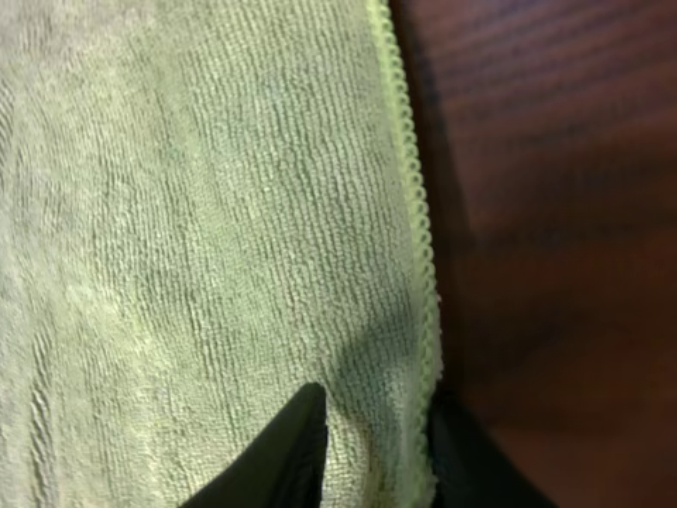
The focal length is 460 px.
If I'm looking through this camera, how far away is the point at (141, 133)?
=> 12.7 cm
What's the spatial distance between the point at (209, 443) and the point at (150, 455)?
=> 2.3 cm
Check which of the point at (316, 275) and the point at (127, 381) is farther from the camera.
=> the point at (127, 381)
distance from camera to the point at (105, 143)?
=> 13.4 cm
